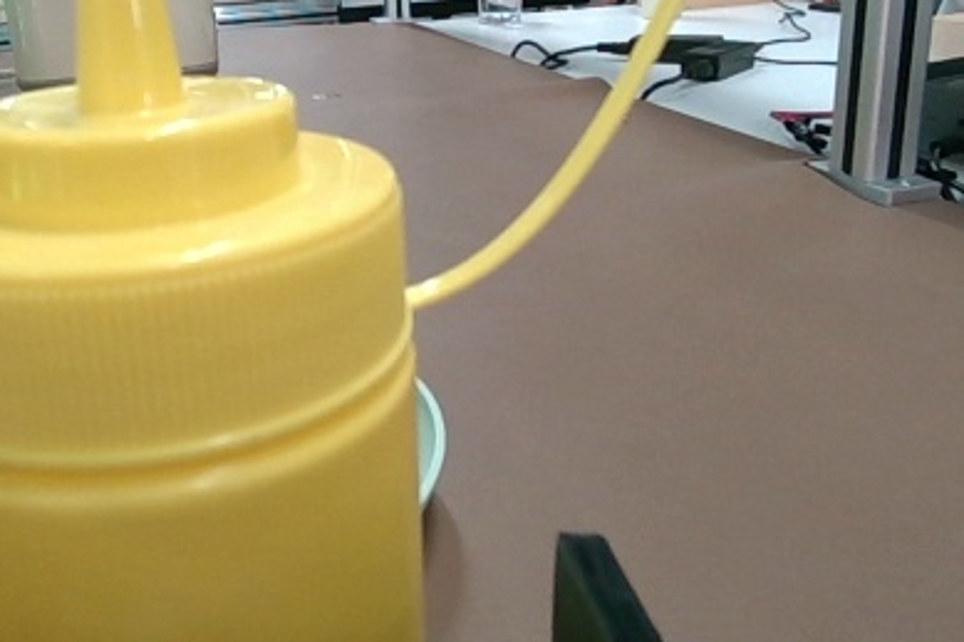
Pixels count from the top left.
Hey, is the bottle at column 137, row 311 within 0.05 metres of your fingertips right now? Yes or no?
no

